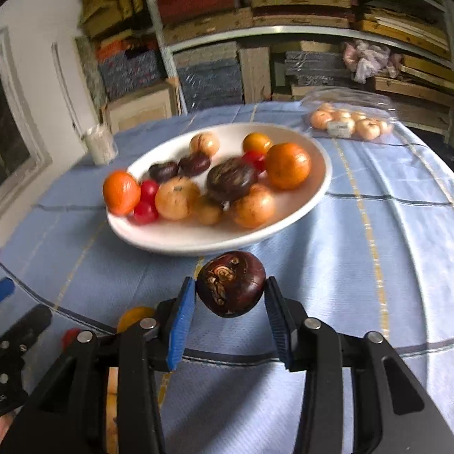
The dark round fruit at (x=229, y=283) is approximately 4.0 cm in width.
The dark round fruit at (x=229, y=283) and the orange fruit at (x=121, y=188) differ in depth, and the closer of them is the dark round fruit.
The distance of the dark purple fruit at (x=196, y=163) from the white plate at (x=187, y=237) is about 11.4 cm.
